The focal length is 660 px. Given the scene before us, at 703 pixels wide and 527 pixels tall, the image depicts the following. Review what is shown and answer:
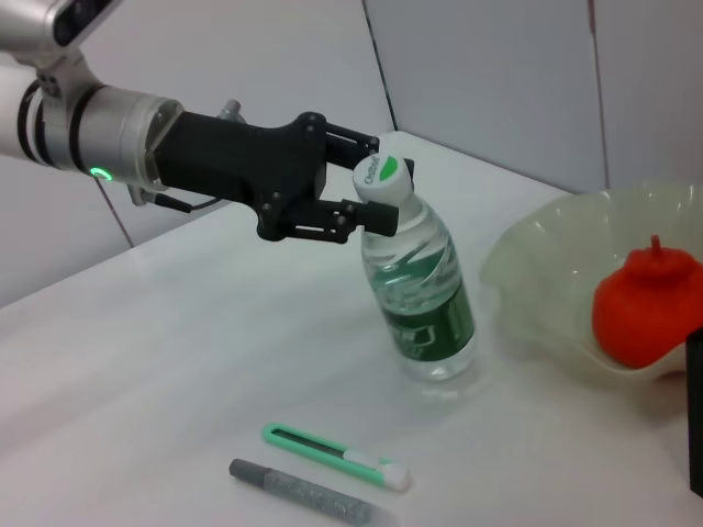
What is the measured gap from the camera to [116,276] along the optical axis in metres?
0.792

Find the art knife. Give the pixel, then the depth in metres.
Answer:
[328,451], 0.454 metres

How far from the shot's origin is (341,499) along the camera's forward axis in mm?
414

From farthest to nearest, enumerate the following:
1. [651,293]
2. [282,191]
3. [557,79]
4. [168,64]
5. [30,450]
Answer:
[168,64] > [557,79] > [30,450] > [651,293] > [282,191]

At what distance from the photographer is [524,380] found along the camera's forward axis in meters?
0.474

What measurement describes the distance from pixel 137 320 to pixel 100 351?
0.051m

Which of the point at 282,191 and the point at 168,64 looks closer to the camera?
the point at 282,191

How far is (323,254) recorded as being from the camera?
2.319 feet

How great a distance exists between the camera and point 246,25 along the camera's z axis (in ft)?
2.652

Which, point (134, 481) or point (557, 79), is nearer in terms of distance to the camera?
point (134, 481)

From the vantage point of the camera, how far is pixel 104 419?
0.563 m

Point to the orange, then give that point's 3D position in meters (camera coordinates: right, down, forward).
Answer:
(645, 301), at (0.185, 0.023, 0.433)

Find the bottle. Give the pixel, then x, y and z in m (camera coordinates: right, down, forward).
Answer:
(423, 286), at (0.041, 0.013, 0.424)

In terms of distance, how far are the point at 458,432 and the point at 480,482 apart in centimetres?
4.4

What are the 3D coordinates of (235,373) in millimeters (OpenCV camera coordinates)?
(-105, 93, 570)

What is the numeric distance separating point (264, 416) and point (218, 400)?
53mm

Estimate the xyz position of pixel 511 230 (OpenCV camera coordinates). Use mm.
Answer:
(122, -28, 535)

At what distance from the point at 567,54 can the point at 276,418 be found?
39.8 centimetres

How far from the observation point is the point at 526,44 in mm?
628

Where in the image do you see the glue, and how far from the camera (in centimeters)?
[309, 494], 42.4 centimeters

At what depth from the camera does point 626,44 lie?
527 mm
